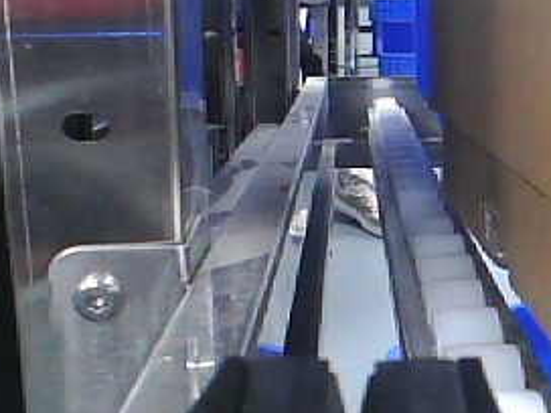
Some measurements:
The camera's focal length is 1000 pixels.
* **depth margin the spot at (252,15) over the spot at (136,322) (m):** 0.61
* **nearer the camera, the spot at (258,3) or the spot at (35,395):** spot at (35,395)
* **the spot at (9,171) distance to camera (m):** 0.28
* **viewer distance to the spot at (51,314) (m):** 0.29
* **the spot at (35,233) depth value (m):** 0.29
